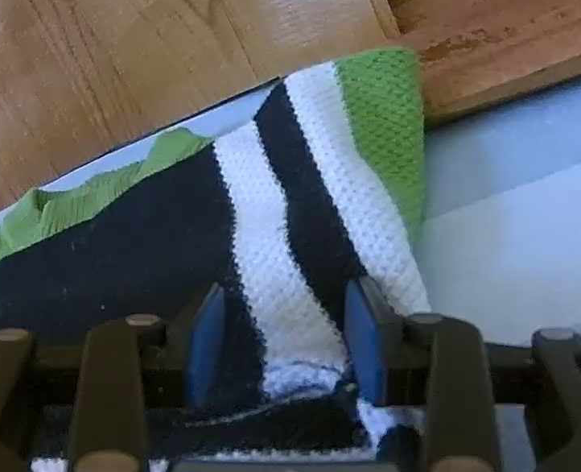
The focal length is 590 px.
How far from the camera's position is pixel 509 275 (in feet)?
0.543

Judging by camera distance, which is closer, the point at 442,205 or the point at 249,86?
the point at 442,205

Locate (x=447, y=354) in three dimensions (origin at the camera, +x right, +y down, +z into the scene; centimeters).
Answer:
(2.3, 1.8, 8.7)

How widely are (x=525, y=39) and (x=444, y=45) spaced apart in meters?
0.045

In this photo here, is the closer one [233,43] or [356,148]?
[356,148]

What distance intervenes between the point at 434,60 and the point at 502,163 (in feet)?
0.276

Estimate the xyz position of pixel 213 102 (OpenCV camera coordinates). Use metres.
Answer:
(-0.051, -0.088, 0.390)

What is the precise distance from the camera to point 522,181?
0.190 m

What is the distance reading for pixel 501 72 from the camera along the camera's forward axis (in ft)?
0.747

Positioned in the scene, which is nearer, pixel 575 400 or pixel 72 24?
pixel 575 400

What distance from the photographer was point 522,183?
19.0 cm

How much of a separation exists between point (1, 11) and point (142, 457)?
389mm

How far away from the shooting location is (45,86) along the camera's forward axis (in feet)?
1.288

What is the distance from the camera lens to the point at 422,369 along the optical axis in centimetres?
9.3

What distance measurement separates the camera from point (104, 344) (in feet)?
0.289

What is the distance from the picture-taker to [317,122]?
184 mm

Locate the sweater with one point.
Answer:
(138, 233)

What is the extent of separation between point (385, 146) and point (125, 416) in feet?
0.438
